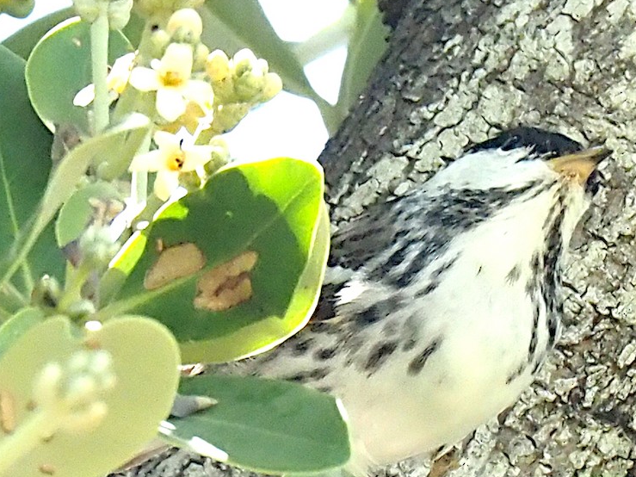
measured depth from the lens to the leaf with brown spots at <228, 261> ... 44 centimetres
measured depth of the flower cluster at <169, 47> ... 42 centimetres
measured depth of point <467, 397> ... 60 centimetres
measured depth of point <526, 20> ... 64 centimetres
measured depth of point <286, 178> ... 43 centimetres
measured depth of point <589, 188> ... 63 centimetres
